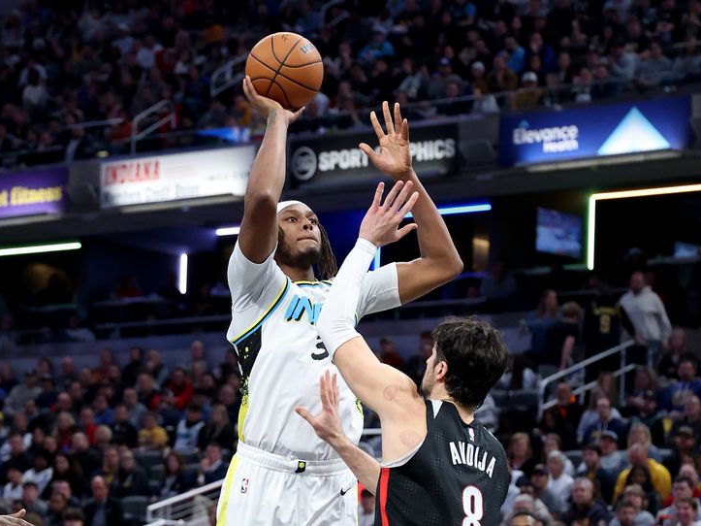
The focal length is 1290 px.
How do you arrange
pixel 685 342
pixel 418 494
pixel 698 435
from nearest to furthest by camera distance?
pixel 418 494, pixel 698 435, pixel 685 342

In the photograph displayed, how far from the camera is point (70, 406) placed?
18445 millimetres

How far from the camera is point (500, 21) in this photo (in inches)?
764

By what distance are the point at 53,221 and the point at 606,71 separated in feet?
34.4

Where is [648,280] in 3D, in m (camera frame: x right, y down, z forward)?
(3.69, 0.22, 15.97)

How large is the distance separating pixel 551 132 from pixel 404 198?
1257 centimetres

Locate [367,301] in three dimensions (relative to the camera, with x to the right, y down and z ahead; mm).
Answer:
(75, 164, 5531)

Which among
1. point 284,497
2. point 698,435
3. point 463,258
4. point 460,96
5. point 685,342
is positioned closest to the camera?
point 284,497

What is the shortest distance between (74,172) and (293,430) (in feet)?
54.7

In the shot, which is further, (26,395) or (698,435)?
(26,395)

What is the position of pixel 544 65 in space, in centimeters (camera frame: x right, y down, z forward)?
(274, -279, 1820)

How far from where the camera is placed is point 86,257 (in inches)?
1001

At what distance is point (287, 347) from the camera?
5.22m

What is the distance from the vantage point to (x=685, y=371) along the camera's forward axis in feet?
44.4

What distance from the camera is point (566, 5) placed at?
1923cm

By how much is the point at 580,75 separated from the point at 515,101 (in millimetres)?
931

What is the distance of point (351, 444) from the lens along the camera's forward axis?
4621 millimetres

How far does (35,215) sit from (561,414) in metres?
11.2

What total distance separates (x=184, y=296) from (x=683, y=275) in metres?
8.76

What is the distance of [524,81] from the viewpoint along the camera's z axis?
17824 millimetres

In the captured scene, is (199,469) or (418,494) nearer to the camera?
(418,494)

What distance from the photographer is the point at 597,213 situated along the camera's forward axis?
2160 centimetres

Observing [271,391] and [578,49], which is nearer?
[271,391]
